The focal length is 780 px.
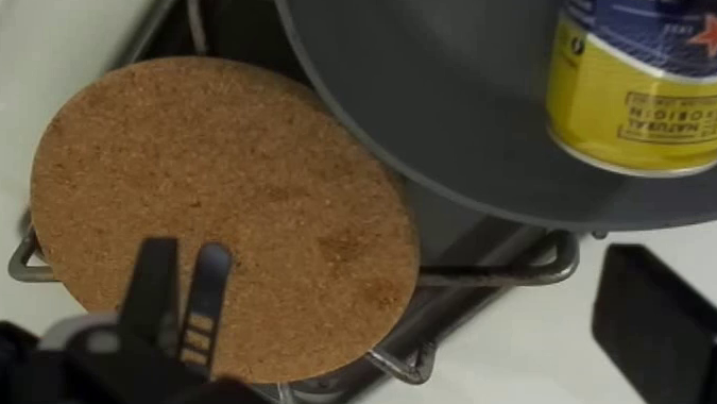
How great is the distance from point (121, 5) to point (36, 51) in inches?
2.00

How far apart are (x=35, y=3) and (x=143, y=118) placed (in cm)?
8.1

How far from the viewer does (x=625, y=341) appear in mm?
158

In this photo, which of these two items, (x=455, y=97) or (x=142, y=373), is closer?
(x=142, y=373)

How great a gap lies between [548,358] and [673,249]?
94 mm

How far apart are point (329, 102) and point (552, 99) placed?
69 millimetres

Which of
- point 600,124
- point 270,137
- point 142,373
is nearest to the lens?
point 142,373

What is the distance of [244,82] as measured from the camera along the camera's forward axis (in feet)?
0.98

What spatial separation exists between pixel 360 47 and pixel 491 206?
69mm

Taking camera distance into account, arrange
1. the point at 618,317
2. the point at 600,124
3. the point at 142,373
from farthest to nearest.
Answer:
the point at 600,124, the point at 618,317, the point at 142,373

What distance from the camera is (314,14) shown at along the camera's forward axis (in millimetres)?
251

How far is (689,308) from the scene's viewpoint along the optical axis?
140 millimetres

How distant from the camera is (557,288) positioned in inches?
15.31

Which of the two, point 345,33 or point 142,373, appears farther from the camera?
point 345,33

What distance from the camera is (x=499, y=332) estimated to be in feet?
1.36

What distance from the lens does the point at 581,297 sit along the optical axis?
0.39m

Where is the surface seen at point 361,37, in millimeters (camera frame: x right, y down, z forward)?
(1, -56, 269)

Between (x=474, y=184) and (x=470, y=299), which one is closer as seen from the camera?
(x=474, y=184)

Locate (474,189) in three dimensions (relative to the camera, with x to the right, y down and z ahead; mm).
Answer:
(38, -4, 273)

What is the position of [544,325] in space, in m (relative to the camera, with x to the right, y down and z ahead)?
(0.090, 0.061, 0.406)

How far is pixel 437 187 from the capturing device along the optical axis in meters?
0.27

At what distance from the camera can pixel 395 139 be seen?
0.27m

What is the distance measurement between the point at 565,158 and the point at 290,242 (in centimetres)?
12.1
